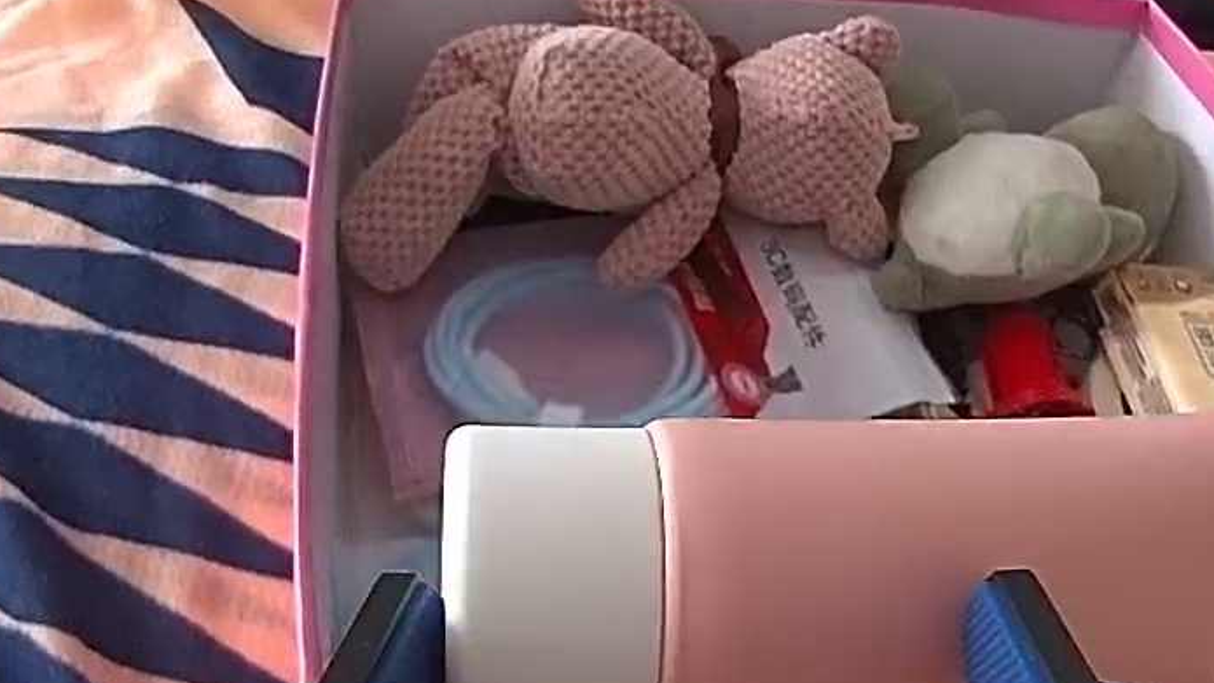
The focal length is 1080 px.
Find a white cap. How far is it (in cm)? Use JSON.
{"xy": [552, 519], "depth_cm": 11.1}
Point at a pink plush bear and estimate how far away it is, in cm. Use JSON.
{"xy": [640, 117], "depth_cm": 29.7}
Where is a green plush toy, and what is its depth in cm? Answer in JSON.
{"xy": [1000, 212], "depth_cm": 31.0}
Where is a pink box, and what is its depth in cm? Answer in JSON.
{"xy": [1038, 53], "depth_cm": 37.8}
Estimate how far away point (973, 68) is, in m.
0.375
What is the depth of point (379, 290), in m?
0.312
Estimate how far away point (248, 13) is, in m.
0.468
